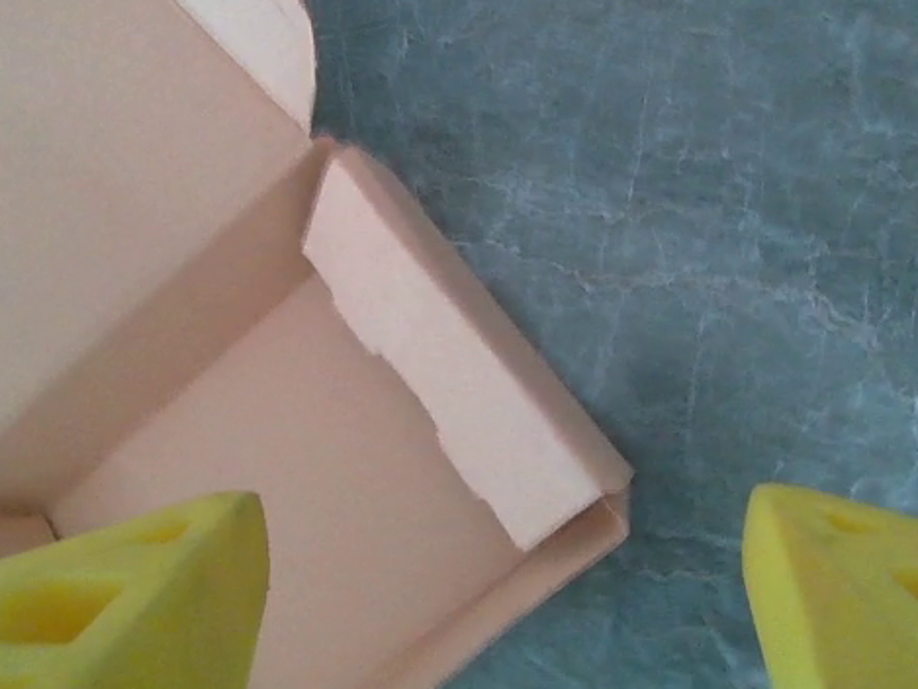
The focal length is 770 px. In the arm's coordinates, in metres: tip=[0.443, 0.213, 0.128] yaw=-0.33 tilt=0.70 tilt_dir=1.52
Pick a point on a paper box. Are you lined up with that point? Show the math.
Paper box: pixel (149, 298)
Where the gripper would land if lowered straight down: (572, 475)
Offset right in the picture ≈ -0.104 m
Offset up in the picture ≈ 0.039 m
Picture right, in the arm's axes = (cos(yaw), sin(yaw)) = (cos(-0.33), sin(-0.33)) = (0.946, -0.324)
Picture up, in the arm's axes = (-sin(yaw), cos(yaw)) = (0.324, 0.946)
Move = offset right × picture right + offset up × picture up = -0.104 × (0.946, -0.324) + 0.039 × (0.324, 0.946) = (-0.086, 0.071) m
Goal = tip + move = (0.443, 0.213) + (-0.086, 0.071) = (0.357, 0.284) m
Length of the move = √((-0.086)² + 0.071²) = 0.112 m
Lined up (within 0.02 m)? 0.112 ≥ 0.02, so no
